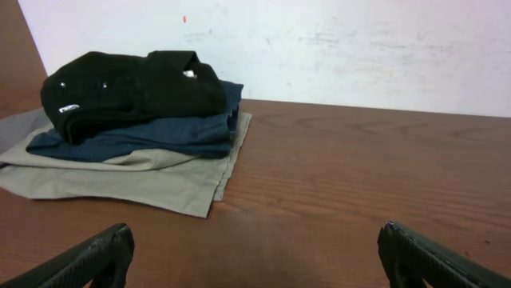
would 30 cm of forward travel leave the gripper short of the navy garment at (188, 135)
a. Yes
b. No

b

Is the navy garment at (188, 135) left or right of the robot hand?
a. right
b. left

b

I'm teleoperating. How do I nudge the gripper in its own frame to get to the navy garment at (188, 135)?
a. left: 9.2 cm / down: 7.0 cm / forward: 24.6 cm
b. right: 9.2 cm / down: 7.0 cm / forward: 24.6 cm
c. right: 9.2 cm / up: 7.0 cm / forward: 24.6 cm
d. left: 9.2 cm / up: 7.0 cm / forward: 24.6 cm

a

